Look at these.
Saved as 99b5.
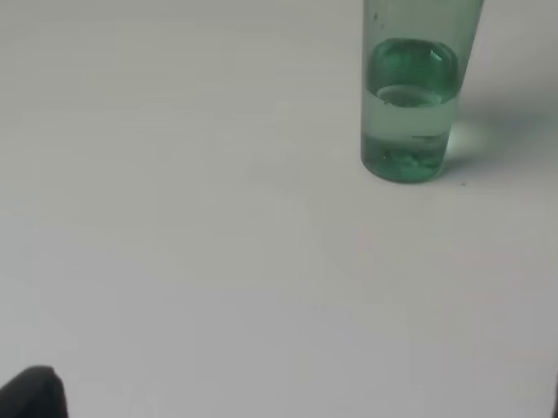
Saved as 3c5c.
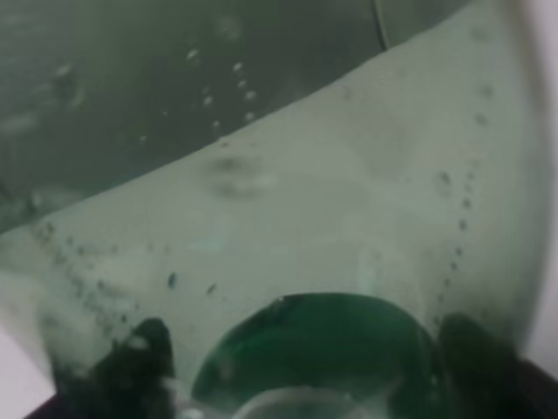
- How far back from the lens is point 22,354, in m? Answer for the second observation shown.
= 0.257
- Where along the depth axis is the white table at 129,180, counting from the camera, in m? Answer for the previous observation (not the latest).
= 0.480
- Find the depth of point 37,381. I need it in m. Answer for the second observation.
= 0.241
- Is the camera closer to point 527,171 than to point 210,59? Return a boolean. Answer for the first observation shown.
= True
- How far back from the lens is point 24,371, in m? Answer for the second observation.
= 0.248
